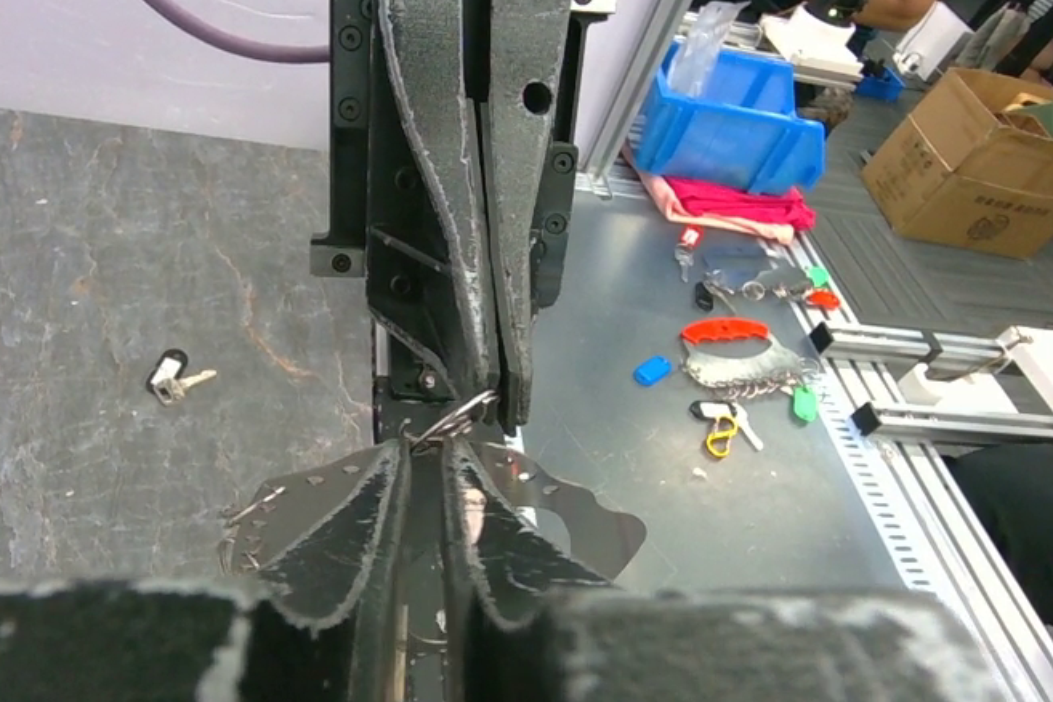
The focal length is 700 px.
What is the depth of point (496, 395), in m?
0.141
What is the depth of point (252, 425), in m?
0.570
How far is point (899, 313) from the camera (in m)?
2.351
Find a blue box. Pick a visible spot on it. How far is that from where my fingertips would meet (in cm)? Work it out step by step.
Where the fingertips would meet: pixel (423, 448), depth ≈ 14.9 cm
Blue box: pixel (730, 138), depth ≈ 85.1 cm
Ahead = object depth - fingertip depth = 85.1 - 14.9 = 70.2 cm
Right of the fingertips ≈ 36.9 cm
Down from the fingertips ≈ -29.4 cm
Total distance = sqrt(ahead^2 + right^2 + down^2) = sqrt(70.2^2 + 36.9^2 + (-29.4)^2) = 84.6 cm
